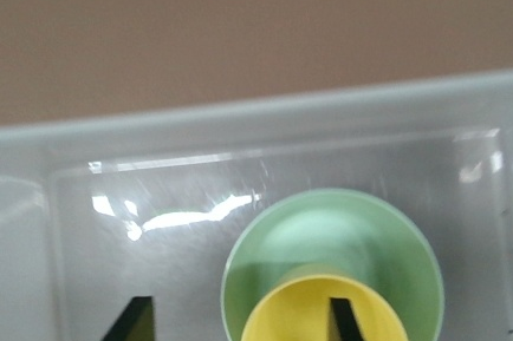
Q: What left/right and up/down correction puts the bowl at <359, 236> dead ahead of the jaws (cm)? No need to be exact. Answer in a sentence.
A: 7 centimetres right and 1 centimetre up should do it.
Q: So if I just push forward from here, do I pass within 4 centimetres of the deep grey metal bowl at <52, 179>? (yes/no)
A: This photo doesn't show any deep grey metal bowl.
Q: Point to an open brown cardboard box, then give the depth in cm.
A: This photo doesn't show any open brown cardboard box.
